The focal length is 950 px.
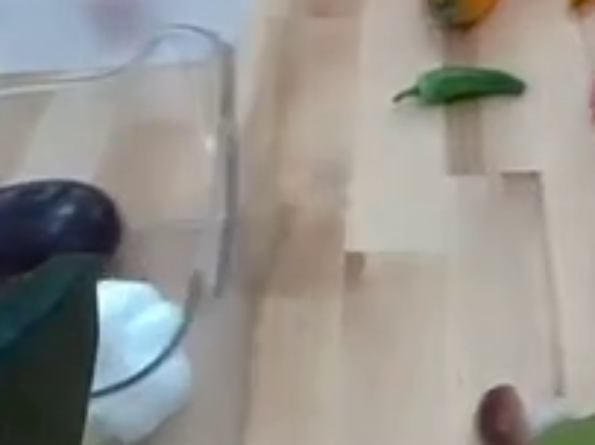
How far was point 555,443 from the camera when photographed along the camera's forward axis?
1.023 ft

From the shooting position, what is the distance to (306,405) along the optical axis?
1.236ft

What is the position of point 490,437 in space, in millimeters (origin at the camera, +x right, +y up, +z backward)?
(67, -74, -336)

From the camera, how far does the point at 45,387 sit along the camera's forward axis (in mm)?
92

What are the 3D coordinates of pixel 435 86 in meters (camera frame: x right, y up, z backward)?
(0.069, 0.068, -0.469)

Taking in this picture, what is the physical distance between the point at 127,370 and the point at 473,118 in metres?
0.21

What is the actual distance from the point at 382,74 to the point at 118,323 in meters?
0.21

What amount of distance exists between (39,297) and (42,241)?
0.33 metres

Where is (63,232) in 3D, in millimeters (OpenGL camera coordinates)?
(-101, -4, -414)

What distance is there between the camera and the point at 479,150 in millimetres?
448

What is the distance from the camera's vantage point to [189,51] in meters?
0.53

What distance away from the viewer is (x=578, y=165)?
17.00 inches

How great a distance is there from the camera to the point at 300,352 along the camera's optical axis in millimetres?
393

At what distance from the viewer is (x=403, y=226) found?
16.79 inches

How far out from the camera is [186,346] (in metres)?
0.40
